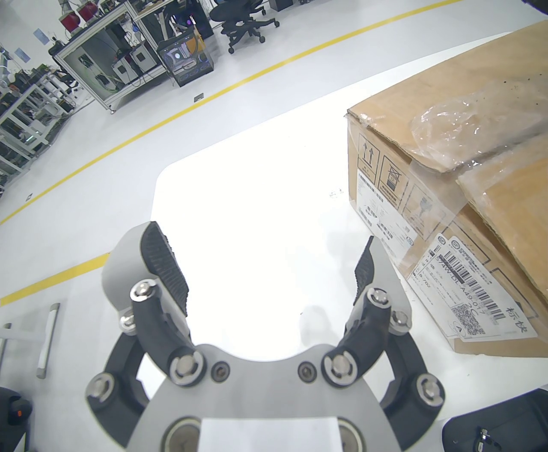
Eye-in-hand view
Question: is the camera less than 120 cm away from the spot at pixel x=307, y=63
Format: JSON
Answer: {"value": false}

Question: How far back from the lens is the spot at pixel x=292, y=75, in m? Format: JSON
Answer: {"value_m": 1.709}

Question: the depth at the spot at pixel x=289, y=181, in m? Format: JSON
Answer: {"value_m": 0.395}

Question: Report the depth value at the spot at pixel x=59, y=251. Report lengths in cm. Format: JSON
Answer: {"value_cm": 162.8}

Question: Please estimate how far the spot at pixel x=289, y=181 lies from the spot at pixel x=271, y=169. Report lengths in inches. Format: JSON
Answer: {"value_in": 2.2}

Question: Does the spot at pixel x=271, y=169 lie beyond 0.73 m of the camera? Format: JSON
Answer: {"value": false}

